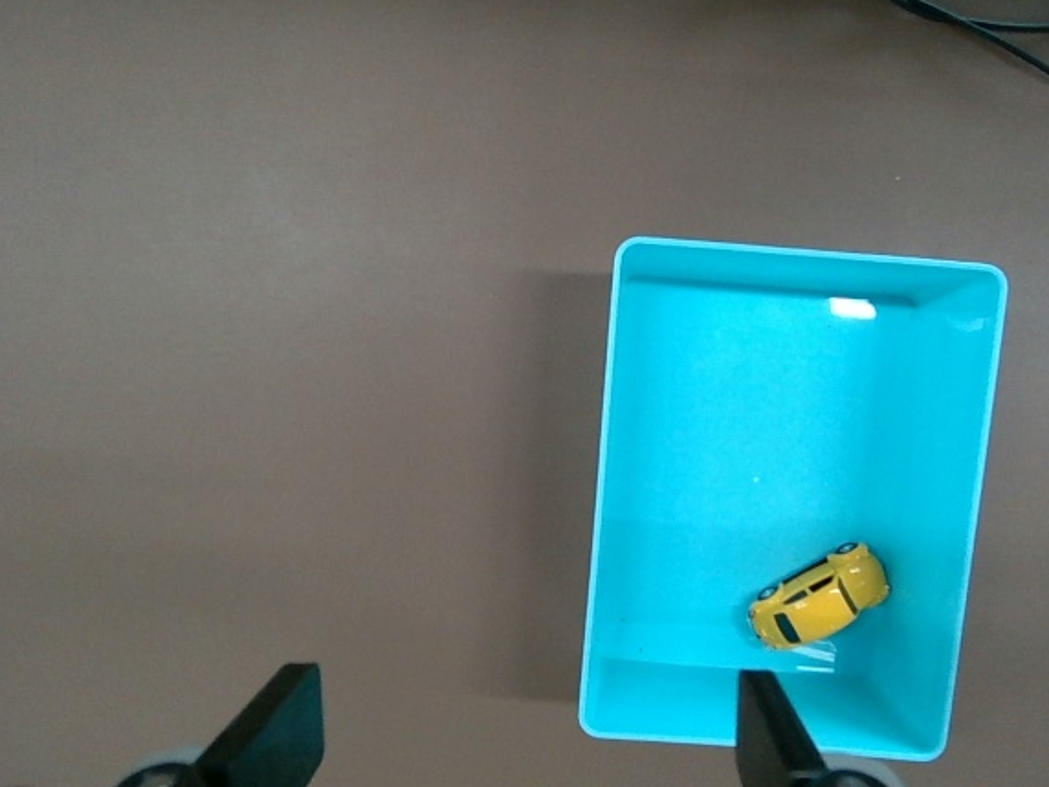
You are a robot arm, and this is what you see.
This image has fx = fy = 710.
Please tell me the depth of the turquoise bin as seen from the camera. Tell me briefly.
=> It's 539 mm away.
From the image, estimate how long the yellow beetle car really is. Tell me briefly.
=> 104 mm.
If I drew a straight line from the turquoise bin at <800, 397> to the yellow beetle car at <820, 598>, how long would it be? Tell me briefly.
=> Just about 150 mm.
